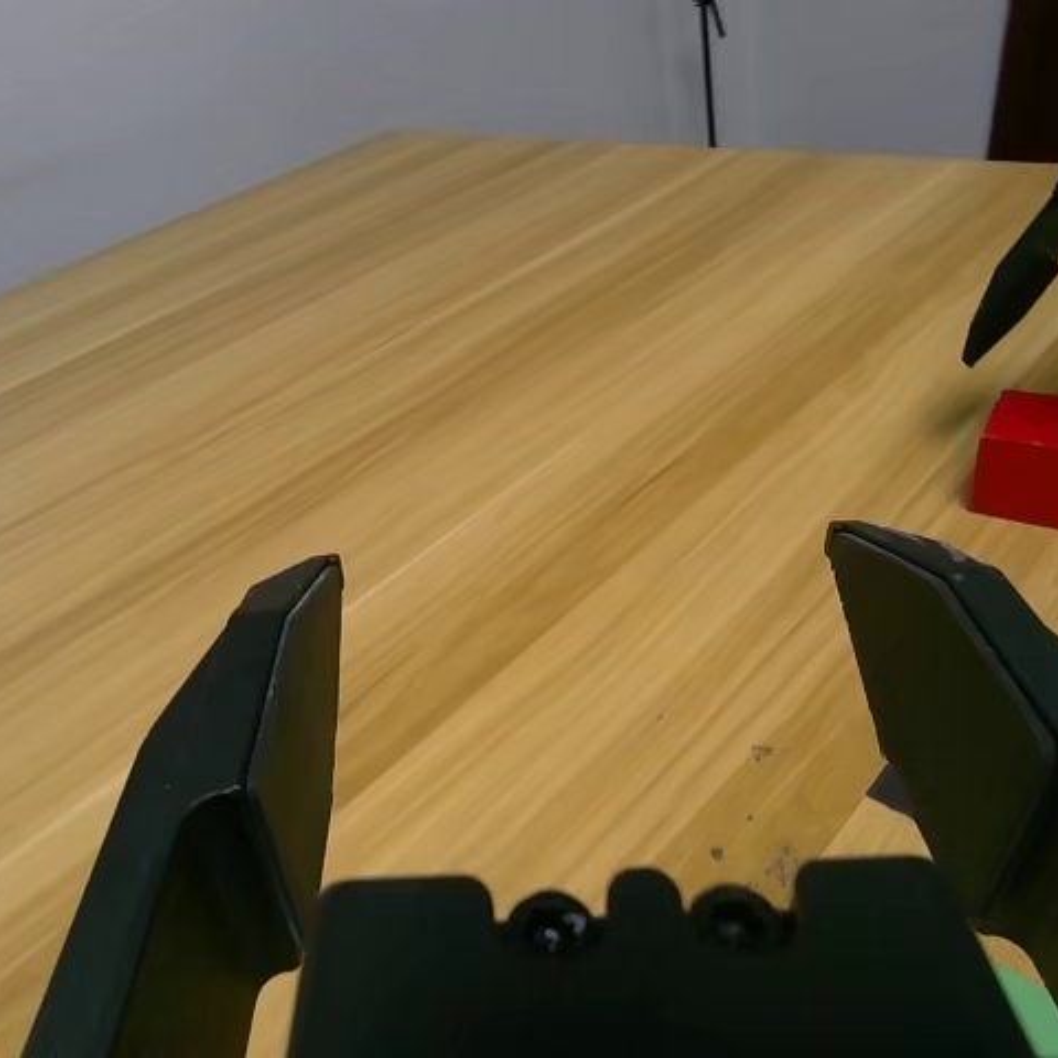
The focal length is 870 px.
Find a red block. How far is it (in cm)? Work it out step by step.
Pixel: (1041, 439)
Edge pixels: (1023, 522), (1049, 394)
Size in the image = sqrt((1049 - 1023)^2 + (522 - 394)^2) = 131 px
Physical size ≈ 5.5 cm
Distance from the camera = focal length * physical size / size in the image = 870 * 5.5 / 131 = 36.5 cm
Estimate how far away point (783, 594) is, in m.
0.365
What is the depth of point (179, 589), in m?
0.438
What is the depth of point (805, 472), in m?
0.427
